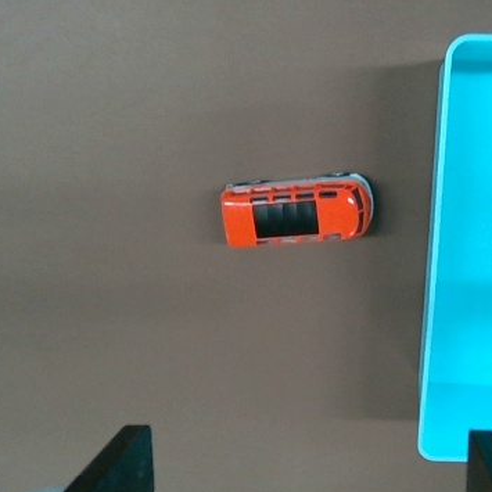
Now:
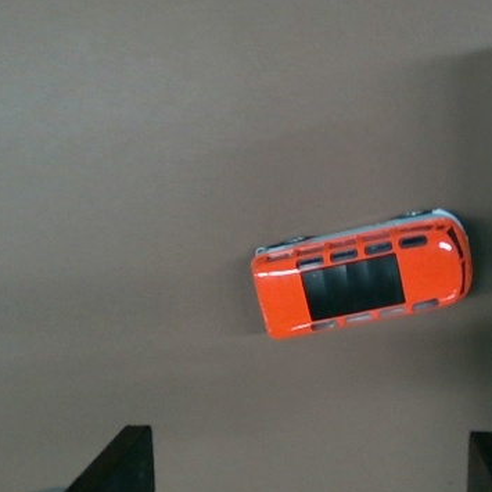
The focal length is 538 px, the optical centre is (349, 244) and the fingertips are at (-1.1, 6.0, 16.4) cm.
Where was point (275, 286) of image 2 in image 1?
[235, 212]
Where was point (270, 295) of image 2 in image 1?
[231, 219]
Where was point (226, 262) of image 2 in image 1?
[204, 191]
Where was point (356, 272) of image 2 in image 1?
[289, 210]
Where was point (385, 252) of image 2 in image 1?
[309, 199]
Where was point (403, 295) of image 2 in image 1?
[318, 229]
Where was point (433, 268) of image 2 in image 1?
[339, 213]
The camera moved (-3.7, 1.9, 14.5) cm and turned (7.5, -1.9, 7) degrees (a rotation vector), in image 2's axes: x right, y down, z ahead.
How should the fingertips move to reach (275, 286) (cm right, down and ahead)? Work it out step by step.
Match in image 1: (235, 212)
Lens distortion: small, but the parallax is too slight for a reliable depth
Depth ≈ 28.2 cm
Right of the camera = (x - centre x) · depth / focal length = (275 - 349) · 28.2 / 538 = -3.9 cm
Down from the camera = (y - centre y) · depth / focal length = (286 - 244) · 28.2 / 538 = 2.2 cm
From the fingertips = (right, down, depth) - fingertips = (-3.9, 2.2, 28.2) - (-1.1, 6.0, 16.4) = (-2.8, -3.8, 11.8) cm
Would the fingertips close on that exact spot? no
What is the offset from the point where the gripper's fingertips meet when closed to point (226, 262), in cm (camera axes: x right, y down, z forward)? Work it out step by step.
Match in image 1: (204, 191)
Lens distortion: small
Corrected for the turn = (204, 191) rotated by (-7.5, 1.9, -7) degrees = (222, 278)
Parallax in y = 278 - 262 = 16 px
Pixels from centre = 278 - 244 = 34 px
Depth = (focal length · move down - pixels from centre · move ahead) / parallax = (538 · 1.9 - 34 · 14.5) / 16 = (1022.2 - 493) / 16 = 529.2 / 16 = 33.1 cm
Right of the camera = (x - centre x) · depth / focal length = (226 - 349) · 33.1 / 538 = -7.6 cm
Down from the camera = (y - centre y) · depth / focal length = (262 - 244) · 33.1 / 538 = 1.1 cm
From the fingertips = (right, down, depth) - fingertips = (-7.6, 1.1, 33.1) - (-1.1, 6.0, 16.4) = (-6.5, -4.9, 16.7) cm
Would the fingertips close on that exact spot? no
